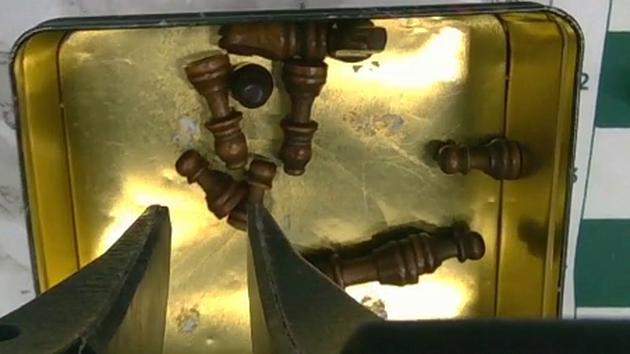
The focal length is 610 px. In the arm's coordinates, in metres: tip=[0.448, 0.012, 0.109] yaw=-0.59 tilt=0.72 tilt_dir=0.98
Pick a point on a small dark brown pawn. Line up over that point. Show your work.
Small dark brown pawn: at (225, 191)
Where the gripper would land: (215, 159)
Error right in the picture ~ 0.004 m
Error up in the picture ~ -0.012 m
Picture right, in the arm's axes = (cos(yaw), sin(yaw)) = (cos(-0.59), sin(-0.59)) = (0.831, -0.556)
Picture up, in the arm's axes = (-sin(yaw), cos(yaw)) = (0.556, 0.831)
Move = error right * picture right + error up * picture up = 0.004 * (0.831, -0.556) + (-0.012) * (0.556, 0.831) = (-0.003, -0.012) m
Target = tip + move = (0.448, 0.012) + (-0.003, -0.012) = (0.445, 0.000) m
Length of the move = sqrt((-0.003)**2 + (-0.012)**2) = 0.012 m
Lined up to begin with (within 0.02 m)? 0.012 < 0.02, so yes
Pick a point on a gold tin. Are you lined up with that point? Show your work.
Gold tin: at (471, 75)
Where the gripper would land: (215, 159)
Error right in the picture ~ 0.097 m
Error up in the picture ~ 0.031 m
Picture right, in the arm's axes = (cos(yaw), sin(yaw)) = (cos(-0.59), sin(-0.59)) = (0.831, -0.556)
Picture up, in the arm's axes = (-sin(yaw), cos(yaw)) = (0.556, 0.831)
Move = error right * picture right + error up * picture up = 0.097 * (0.831, -0.556) + 0.031 * (0.556, 0.831) = (0.098, -0.028) m
Target = tip + move = (0.448, 0.012) + (0.098, -0.028) = (0.546, -0.016) m
Length of the move = sqrt(0.098**2 + (-0.028)**2) = 0.102 m
Lined up (within 0.02 m)? 0.102 >= 0.02, so no
